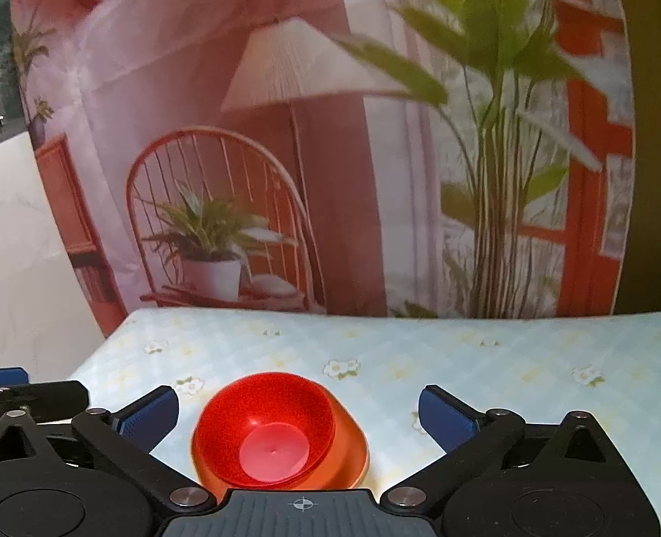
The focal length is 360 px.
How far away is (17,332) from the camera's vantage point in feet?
2.687

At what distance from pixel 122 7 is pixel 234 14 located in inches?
10.06

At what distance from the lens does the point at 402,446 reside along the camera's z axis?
1.056 feet

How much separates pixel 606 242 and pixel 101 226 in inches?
38.57

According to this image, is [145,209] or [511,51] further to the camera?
[145,209]

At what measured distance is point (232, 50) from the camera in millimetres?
479

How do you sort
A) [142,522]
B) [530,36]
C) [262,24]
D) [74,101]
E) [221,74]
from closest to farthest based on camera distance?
[142,522] → [530,36] → [262,24] → [221,74] → [74,101]

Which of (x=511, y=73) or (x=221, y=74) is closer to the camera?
(x=511, y=73)

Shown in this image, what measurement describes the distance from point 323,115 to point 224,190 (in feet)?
0.715

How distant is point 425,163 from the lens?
0.486 m

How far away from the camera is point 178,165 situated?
60.4 centimetres

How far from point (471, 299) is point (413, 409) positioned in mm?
252

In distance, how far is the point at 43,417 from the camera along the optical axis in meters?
0.181

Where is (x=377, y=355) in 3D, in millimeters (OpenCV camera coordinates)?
(60, 109, 457)

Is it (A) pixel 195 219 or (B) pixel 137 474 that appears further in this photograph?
(A) pixel 195 219

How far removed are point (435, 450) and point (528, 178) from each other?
361mm

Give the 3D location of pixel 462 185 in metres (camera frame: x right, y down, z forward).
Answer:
(0.182, -0.116, 0.481)

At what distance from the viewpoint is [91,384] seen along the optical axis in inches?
18.31

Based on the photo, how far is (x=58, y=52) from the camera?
0.552m

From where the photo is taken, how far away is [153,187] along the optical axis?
64.5 cm

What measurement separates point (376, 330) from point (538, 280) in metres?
0.256

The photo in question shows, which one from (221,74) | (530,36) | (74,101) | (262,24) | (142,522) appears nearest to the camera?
(142,522)

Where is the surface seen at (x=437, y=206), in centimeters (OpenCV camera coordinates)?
(15.2, -8.9, 50.9)
